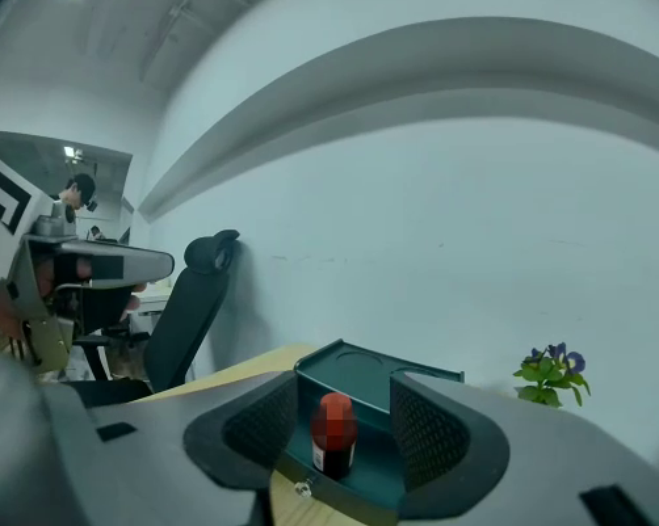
Operator: Estimate depth: the spot at (504, 224).
Robot: Its depth is about 30 cm.
Operator: Compare the depth of the spot at (491, 180) and the spot at (170, 382). Which is farther?
Robot: That would be the spot at (170, 382).
Operator: Depth of the spot at (486, 395) from the viewer?
Robot: Depth: 6 cm.
Operator: For the log: distance between the spot at (170, 382) and the spot at (418, 328)?
Robot: Just about 66 cm.
